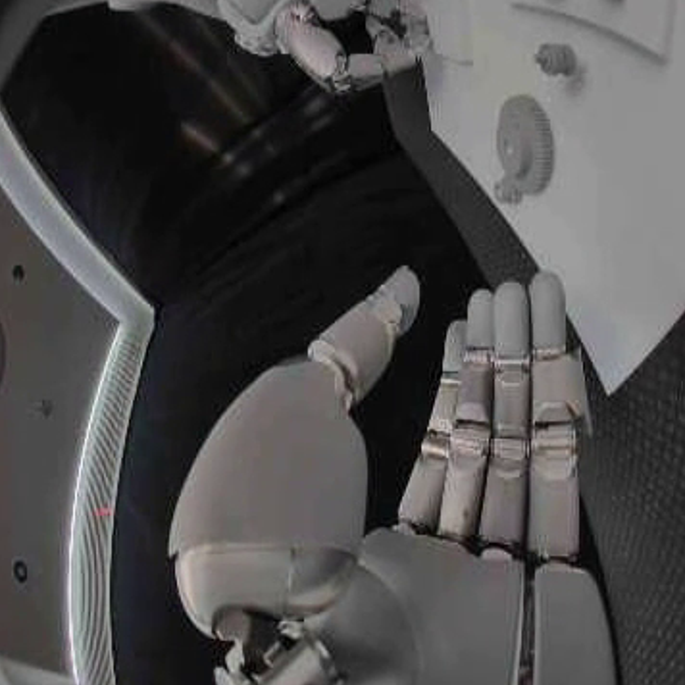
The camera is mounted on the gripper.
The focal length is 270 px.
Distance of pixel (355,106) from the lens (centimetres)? 98.3 centimetres.
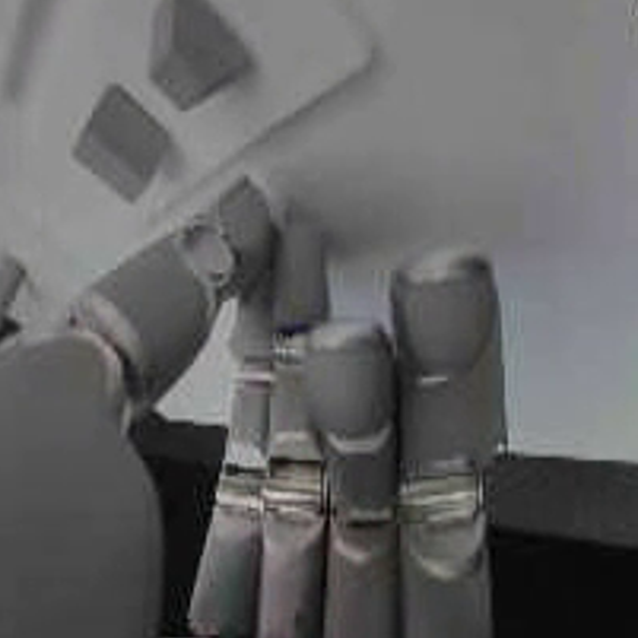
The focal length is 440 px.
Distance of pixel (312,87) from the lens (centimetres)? 9.3 centimetres.
